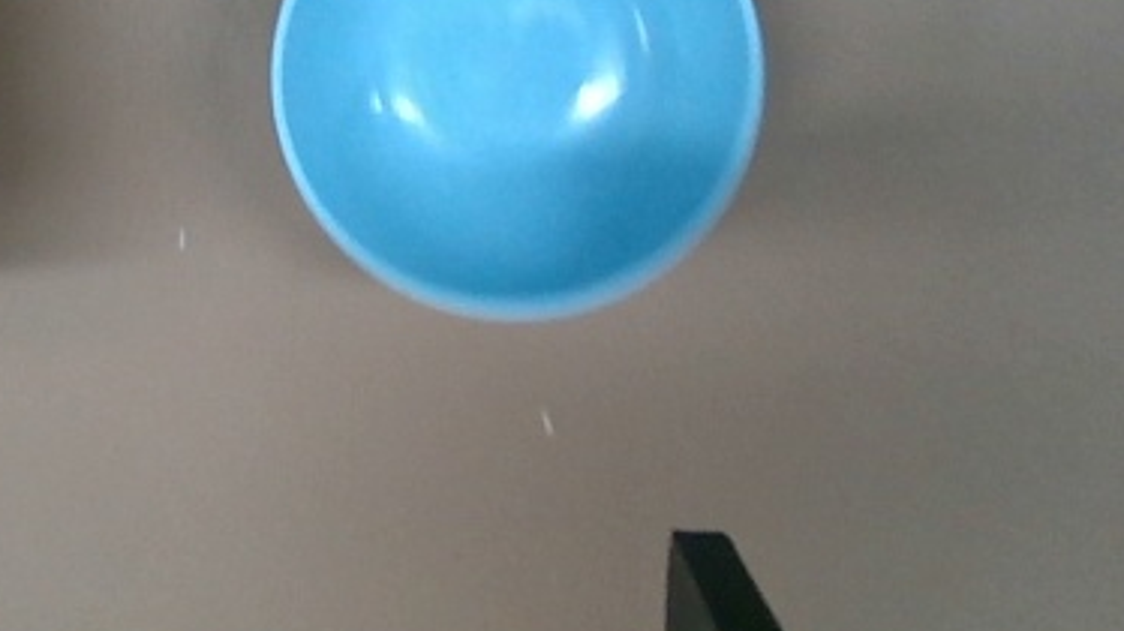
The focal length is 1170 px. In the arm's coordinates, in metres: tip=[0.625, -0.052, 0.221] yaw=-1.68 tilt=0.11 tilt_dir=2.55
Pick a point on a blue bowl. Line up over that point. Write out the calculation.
Blue bowl: pixel (518, 40)
Going straight down, the gripper lands at: (391, 269)
Error right in the picture ≈ 0.037 m
Error up in the picture ≈ 0.060 m
Picture right, in the arm's axes = (cos(yaw), sin(yaw)) = (cos(-1.68), sin(-1.68)) = (-0.109, -0.994)
Picture up, in the arm's axes = (-sin(yaw), cos(yaw)) = (0.994, -0.109)
Move = error right × picture right + error up × picture up = 0.037 × (-0.109, -0.994) + 0.060 × (0.994, -0.109) = (0.056, -0.043) m
Goal = tip + move = (0.625, -0.052) + (0.056, -0.043) = (0.681, -0.095) m
Distance to move = √(0.056² + (-0.043)²) = 0.071 m
Lined up already (within 0.02 m)? 0.071 ≥ 0.02, so no
